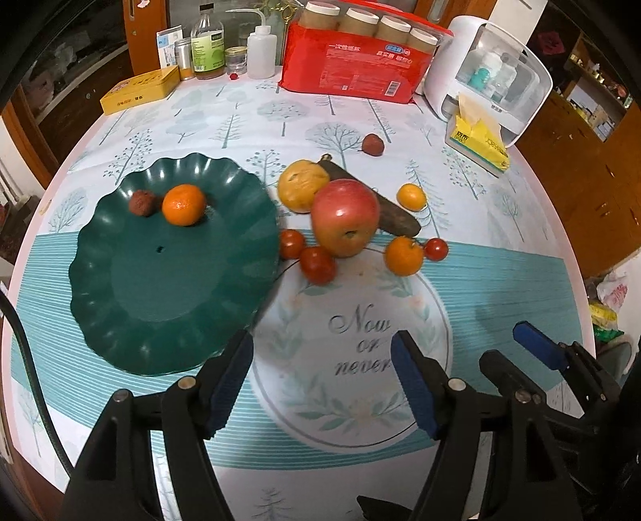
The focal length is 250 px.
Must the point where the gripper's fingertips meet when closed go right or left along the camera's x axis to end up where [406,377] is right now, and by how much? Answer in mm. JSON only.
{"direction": "right", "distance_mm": 37}

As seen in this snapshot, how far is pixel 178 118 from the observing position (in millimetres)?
311

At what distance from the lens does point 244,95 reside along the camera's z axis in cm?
35.7

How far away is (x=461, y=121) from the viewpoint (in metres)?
0.351

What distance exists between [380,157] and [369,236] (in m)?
0.175

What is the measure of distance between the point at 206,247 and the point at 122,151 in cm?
27.6

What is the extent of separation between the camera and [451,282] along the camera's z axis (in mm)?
255

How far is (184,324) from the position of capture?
18.7cm

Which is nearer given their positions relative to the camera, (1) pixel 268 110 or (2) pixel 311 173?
(2) pixel 311 173

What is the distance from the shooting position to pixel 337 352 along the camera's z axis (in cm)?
20.7

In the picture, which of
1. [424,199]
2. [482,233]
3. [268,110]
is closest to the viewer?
[424,199]

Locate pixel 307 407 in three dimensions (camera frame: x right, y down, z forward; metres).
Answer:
(-0.010, 0.113, 0.183)

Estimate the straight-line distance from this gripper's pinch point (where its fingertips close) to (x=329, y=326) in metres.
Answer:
0.086

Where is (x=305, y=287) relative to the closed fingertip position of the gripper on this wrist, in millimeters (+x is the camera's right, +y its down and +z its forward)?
(-12, -20, 96)

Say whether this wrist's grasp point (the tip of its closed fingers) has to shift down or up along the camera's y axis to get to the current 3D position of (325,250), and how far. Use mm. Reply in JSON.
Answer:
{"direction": "up", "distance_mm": 54}

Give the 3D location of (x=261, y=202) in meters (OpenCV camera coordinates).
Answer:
(-0.057, -0.068, 0.232)

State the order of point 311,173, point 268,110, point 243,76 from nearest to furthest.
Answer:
point 311,173 → point 268,110 → point 243,76

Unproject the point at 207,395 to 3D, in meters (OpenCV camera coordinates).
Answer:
(-0.038, 0.042, 0.070)

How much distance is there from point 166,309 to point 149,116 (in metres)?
0.392

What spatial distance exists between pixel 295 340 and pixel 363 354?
0.062 meters

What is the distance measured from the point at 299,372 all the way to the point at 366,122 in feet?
1.295

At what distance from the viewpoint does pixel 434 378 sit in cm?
7.7

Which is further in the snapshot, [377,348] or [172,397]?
[377,348]

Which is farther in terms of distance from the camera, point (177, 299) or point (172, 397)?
point (177, 299)

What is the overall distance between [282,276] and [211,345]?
0.300 ft

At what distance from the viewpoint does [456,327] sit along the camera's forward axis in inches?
9.20

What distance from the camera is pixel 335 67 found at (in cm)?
32.5
